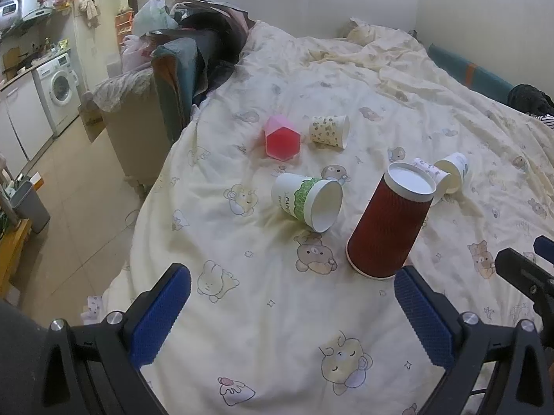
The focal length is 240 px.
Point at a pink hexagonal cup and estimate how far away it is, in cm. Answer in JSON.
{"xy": [282, 141], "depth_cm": 42.0}
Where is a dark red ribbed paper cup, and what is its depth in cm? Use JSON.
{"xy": [380, 244], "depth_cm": 25.3}
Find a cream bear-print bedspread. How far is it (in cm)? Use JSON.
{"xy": [280, 337], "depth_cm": 20.0}
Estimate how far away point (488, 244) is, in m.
0.31
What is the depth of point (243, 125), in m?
0.46
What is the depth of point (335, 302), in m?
0.24
